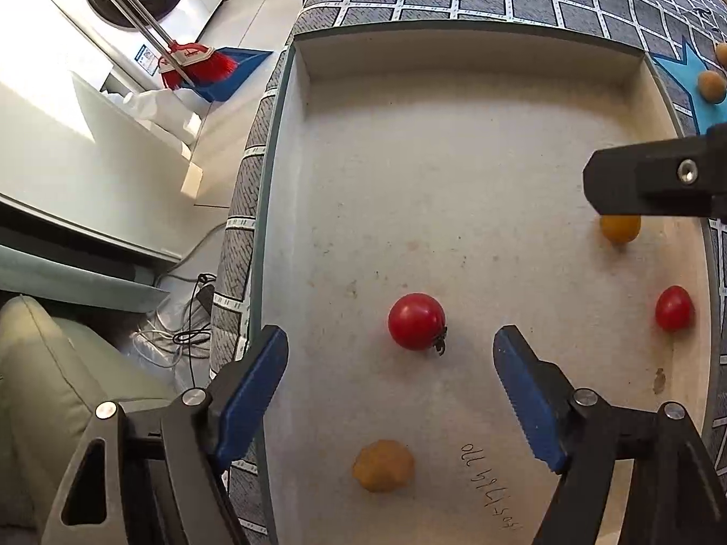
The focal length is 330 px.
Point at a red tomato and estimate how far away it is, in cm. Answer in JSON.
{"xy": [417, 321], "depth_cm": 12.4}
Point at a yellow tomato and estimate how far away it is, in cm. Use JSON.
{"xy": [620, 228], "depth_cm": 12.8}
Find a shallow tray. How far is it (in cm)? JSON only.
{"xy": [301, 154], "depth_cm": 17.0}
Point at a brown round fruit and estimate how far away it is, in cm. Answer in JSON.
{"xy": [384, 465], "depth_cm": 11.2}
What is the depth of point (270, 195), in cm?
13.7
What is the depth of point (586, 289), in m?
0.139
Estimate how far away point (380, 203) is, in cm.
15.9
